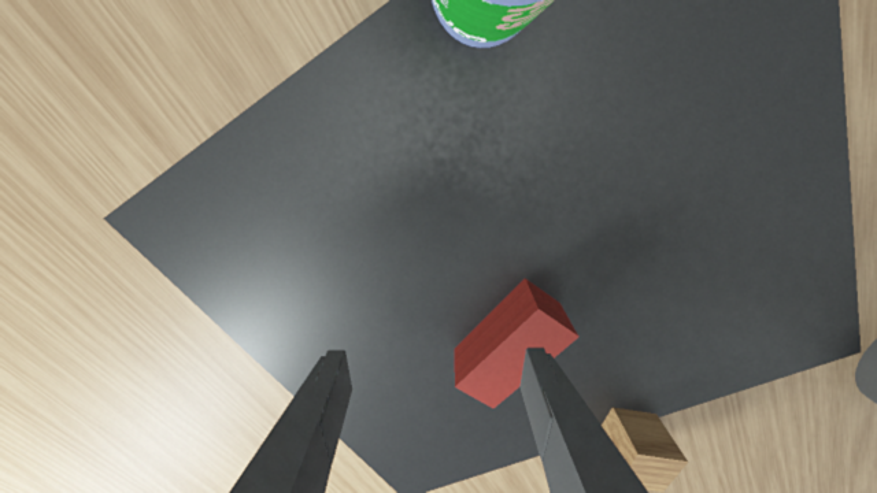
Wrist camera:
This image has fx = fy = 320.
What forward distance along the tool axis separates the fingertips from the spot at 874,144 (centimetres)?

6.8 cm.

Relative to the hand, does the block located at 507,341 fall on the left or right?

It's right for the block located at 507,341.

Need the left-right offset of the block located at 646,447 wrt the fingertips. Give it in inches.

Probably 5.1 in to the right.

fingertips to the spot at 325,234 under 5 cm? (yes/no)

No.

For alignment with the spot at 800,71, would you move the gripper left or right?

Right, that's it.

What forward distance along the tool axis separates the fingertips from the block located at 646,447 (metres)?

0.038 m along the approach axis.

